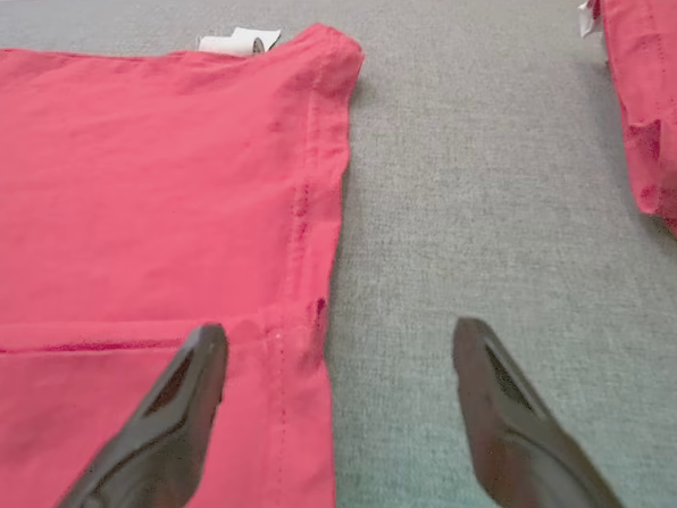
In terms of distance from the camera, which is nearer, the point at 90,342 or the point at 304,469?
the point at 304,469

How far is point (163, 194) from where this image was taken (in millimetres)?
200

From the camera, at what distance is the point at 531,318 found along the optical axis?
6.55 inches

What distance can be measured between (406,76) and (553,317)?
147 millimetres

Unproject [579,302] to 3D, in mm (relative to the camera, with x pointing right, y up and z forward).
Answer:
(73, -15, 170)

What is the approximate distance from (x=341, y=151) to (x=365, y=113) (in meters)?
0.04

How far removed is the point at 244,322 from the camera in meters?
0.16

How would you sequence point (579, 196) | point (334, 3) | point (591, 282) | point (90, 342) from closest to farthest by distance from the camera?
1. point (90, 342)
2. point (591, 282)
3. point (579, 196)
4. point (334, 3)

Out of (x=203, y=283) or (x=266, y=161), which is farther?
(x=266, y=161)

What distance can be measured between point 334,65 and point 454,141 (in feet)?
0.20

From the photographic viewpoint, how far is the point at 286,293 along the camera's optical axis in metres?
0.16

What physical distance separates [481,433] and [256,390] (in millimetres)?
71

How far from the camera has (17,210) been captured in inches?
7.76

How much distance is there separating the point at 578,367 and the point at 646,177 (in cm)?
7.8

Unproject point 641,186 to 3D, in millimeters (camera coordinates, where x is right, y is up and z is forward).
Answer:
(103, 23, 193)

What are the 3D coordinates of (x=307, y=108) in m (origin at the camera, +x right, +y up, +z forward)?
(-0.013, 0.058, 0.228)

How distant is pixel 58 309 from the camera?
166mm

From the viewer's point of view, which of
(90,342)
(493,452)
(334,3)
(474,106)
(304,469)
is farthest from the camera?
(334,3)

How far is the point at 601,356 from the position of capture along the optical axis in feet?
0.52

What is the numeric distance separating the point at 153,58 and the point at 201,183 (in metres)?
0.10

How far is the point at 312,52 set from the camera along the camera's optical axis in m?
0.24

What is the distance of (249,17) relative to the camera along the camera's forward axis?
335mm
